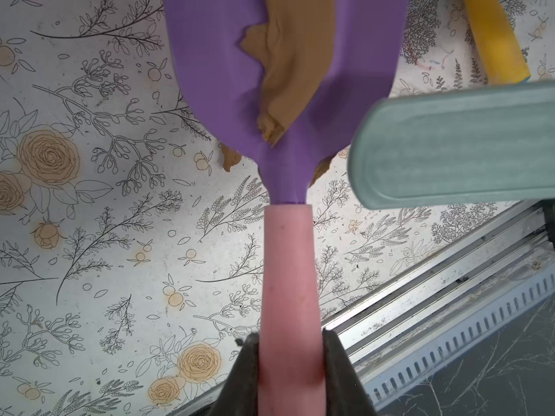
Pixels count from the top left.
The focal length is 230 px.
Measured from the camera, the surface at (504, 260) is 262 millimeters away.
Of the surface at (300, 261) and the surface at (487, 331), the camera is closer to the surface at (300, 261).
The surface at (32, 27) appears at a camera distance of 169 millimeters.
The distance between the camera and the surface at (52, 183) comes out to 187 millimeters.
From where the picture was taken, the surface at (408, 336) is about 259 millimeters away.
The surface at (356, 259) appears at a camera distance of 234 millimeters.
